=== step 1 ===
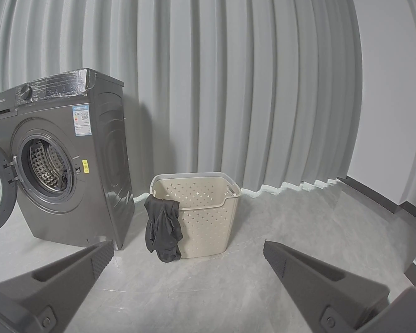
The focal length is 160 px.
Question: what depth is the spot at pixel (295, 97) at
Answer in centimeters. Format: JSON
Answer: {"estimate_cm": 114.8}

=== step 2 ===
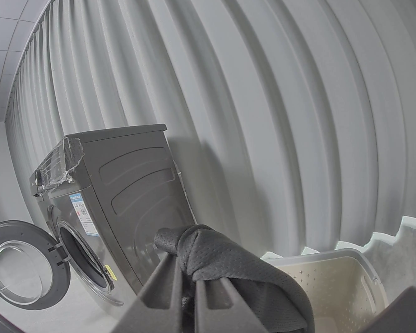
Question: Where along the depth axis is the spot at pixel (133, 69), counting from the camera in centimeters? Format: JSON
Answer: {"estimate_cm": 76.7}

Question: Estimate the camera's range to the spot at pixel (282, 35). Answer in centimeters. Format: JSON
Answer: {"estimate_cm": 50.4}

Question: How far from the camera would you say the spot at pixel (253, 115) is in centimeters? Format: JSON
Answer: {"estimate_cm": 66.6}

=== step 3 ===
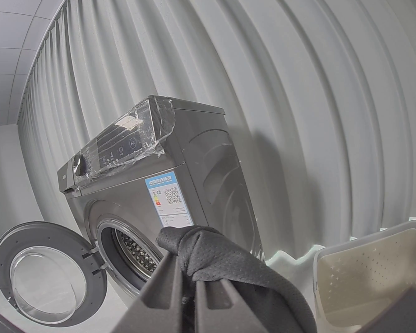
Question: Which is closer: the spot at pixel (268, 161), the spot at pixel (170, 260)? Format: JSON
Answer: {"estimate": "spot at pixel (170, 260)"}

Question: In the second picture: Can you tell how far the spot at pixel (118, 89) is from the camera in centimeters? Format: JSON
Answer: {"estimate_cm": 83.8}

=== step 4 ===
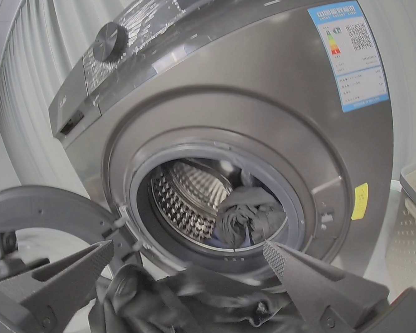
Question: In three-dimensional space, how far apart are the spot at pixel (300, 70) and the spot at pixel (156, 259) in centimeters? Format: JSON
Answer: {"estimate_cm": 49.0}

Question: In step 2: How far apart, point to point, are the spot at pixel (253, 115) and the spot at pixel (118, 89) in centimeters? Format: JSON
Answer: {"estimate_cm": 80.6}

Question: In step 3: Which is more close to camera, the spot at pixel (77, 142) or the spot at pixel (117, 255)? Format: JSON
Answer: {"estimate": "spot at pixel (117, 255)"}

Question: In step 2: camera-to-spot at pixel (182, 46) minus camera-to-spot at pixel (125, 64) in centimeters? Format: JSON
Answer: {"estimate_cm": -12.1}

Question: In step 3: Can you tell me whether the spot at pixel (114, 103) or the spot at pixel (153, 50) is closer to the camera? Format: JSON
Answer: {"estimate": "spot at pixel (153, 50)"}

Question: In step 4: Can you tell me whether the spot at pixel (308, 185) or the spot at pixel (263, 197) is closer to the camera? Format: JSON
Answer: {"estimate": "spot at pixel (308, 185)"}

